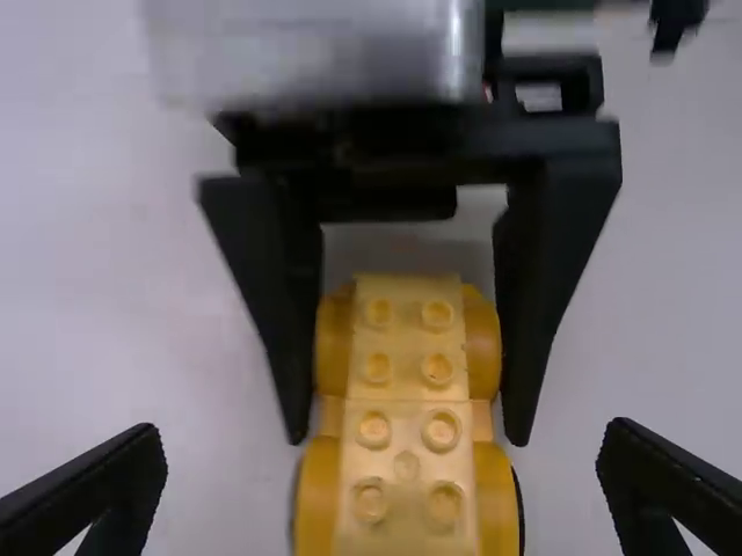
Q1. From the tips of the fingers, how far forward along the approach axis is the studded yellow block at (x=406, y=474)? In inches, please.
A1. 0.3 in

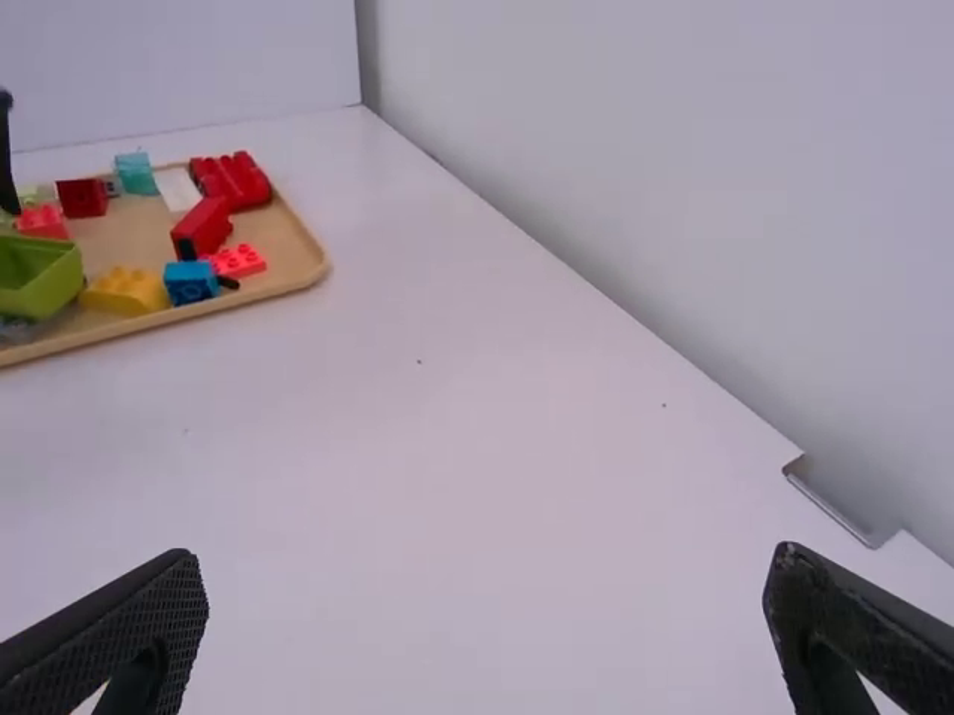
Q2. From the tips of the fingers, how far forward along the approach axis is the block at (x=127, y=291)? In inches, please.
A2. 13.2 in

